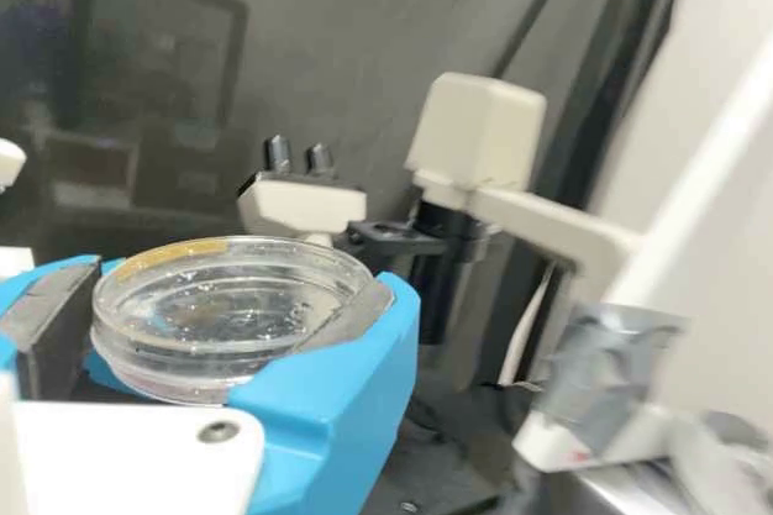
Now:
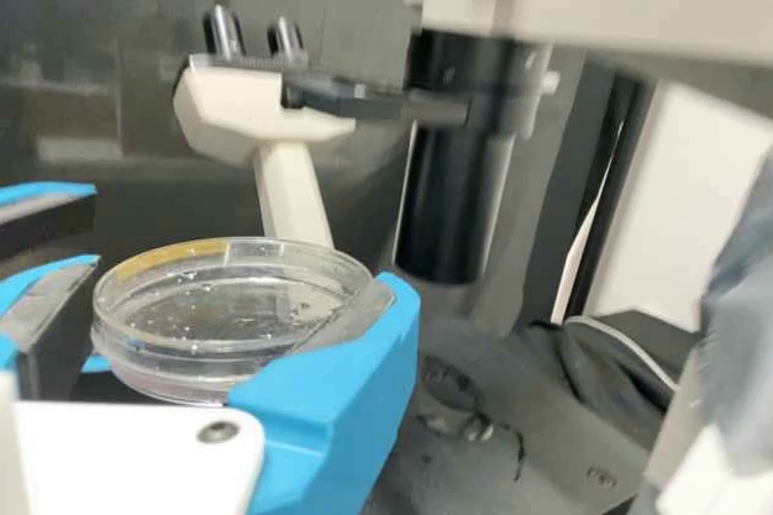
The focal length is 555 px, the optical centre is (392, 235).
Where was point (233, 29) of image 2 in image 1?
[286, 151]
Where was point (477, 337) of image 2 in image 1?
[440, 384]
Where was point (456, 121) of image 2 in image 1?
[438, 251]
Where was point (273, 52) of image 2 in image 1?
[310, 167]
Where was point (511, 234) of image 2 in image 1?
[471, 306]
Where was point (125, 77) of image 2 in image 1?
[192, 168]
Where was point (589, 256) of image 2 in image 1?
[535, 331]
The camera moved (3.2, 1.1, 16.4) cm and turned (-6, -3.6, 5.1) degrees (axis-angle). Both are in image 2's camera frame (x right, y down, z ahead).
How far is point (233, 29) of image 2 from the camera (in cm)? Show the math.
Match in image 1: (286, 151)
Lens distortion: small
Without the rotation = (286, 151) rotated by (6, 3.6, -5.1) degrees = (310, 100)
Disparity in x = 310 - 233 = 77 px
Pixels from centre = 310 - 392 = -82 px
Depth = (focal length * move right - pixels from centre * move ahead) / disparity = (555 * 3.2 - (-82) * 16.4) / 77 = (1776 - (-1344.8)) / 77 = 3120.8 / 77 = 40.5 cm
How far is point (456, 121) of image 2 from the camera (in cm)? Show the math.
Match in image 1: (438, 251)
Lens distortion: small
Without the rotation = (438, 251) rotated by (6, 3.6, -5.1) degrees = (472, 187)
Disparity in y = 187 - 121 = 66 px
Pixels from centre = 187 - 235 = -48 px
Depth = (focal length * move down - pixels from centre * move ahead) / disparity = (555 * 1.1 - (-48) * 16.4) / 66 = (610.5 - (-787.2)) / 66 = 1397.7 / 66 = 21.2 cm
